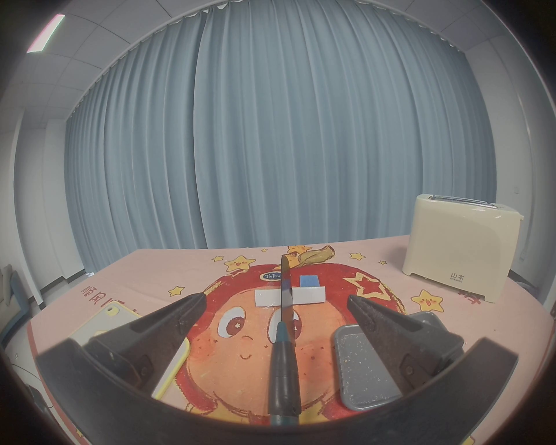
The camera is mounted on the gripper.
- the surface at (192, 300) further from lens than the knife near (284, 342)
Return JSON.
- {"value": false}
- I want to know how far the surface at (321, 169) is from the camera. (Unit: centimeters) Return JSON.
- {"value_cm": 86.8}
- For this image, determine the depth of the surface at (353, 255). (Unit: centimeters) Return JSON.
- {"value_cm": 36.3}
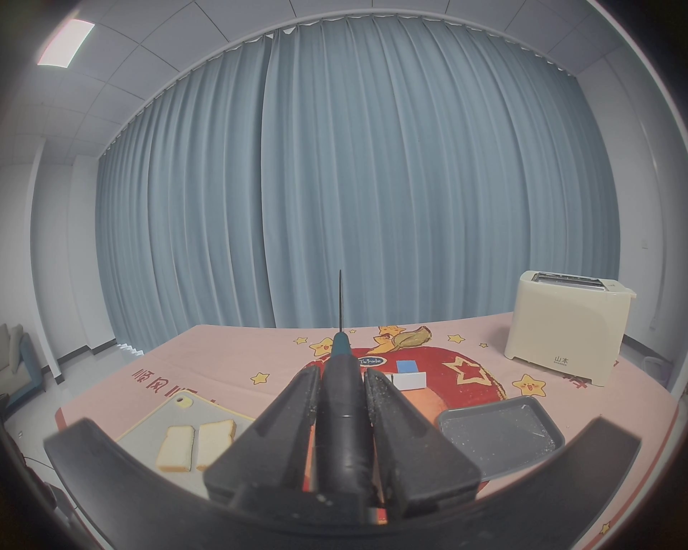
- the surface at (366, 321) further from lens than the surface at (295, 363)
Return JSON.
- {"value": true}
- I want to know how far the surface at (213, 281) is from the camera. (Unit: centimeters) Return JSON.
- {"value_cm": 110.5}
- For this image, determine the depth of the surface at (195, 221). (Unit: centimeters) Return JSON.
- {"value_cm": 107.2}
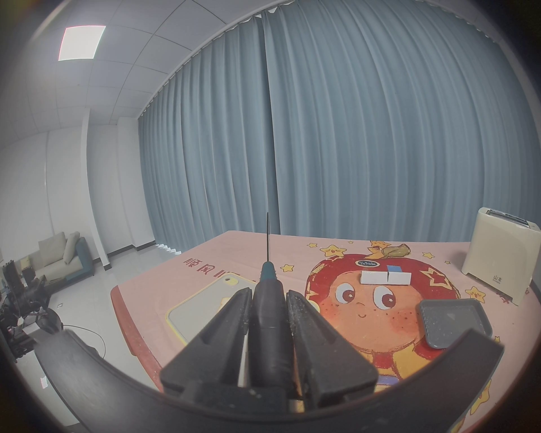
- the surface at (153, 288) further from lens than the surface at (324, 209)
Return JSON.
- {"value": false}
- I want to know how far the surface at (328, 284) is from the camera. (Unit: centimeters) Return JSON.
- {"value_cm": 29.7}
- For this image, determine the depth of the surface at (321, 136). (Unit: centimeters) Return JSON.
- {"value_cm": 92.5}
